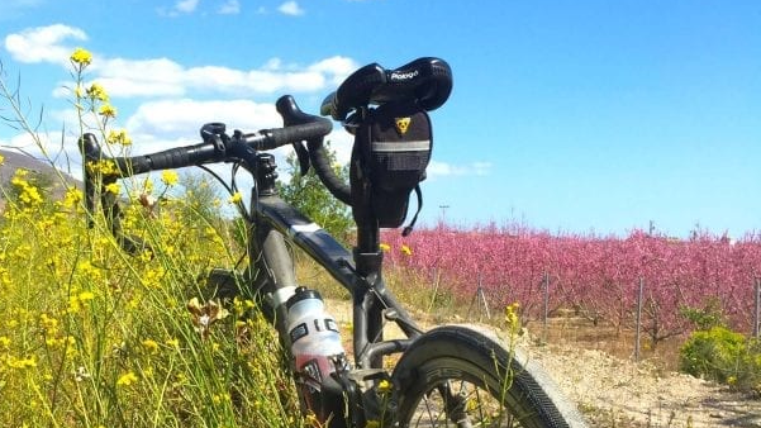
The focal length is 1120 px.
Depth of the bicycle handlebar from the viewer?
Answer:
1.67 metres
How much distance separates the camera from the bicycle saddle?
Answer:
1.36 metres
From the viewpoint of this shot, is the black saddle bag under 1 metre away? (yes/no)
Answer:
no
